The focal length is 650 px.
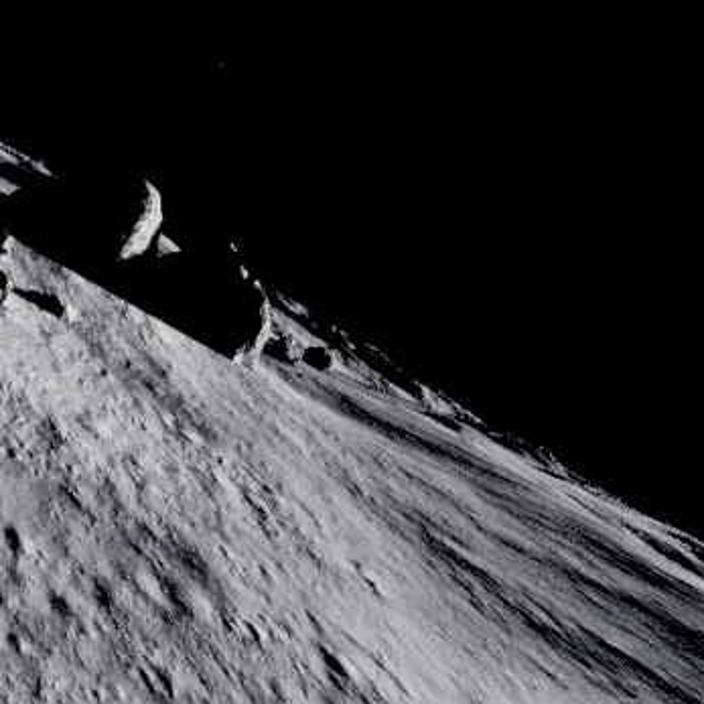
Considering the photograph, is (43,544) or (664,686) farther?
(664,686)

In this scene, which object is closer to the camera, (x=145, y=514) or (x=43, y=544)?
(x=43, y=544)

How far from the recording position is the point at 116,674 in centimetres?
1033

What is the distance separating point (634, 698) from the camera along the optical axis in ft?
92.1

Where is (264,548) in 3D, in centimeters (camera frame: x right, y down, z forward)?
(-285, 635, 2020)

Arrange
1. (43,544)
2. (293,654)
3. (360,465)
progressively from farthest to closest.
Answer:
(360,465)
(293,654)
(43,544)

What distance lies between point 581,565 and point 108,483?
4296 cm

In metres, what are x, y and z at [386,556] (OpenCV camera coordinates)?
(1.35, 8.88, 27.71)

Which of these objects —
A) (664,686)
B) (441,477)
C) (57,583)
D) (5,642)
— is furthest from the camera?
(441,477)

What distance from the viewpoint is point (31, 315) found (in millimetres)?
25164

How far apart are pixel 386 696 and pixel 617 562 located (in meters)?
48.4

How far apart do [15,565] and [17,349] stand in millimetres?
11859

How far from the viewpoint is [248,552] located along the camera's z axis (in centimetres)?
1905

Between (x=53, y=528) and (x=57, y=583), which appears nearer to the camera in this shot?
(x=57, y=583)

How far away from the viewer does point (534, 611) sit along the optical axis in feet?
107

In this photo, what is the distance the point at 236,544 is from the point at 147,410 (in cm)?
867

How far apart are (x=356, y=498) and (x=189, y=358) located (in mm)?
13358

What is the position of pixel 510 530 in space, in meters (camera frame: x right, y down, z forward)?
(11.63, 13.71, 50.10)

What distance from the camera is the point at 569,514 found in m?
76.8

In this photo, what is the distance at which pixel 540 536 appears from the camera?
5415cm

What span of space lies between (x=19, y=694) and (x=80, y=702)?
99 centimetres

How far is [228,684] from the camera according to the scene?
40.0 ft

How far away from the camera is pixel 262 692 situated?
12.7 meters
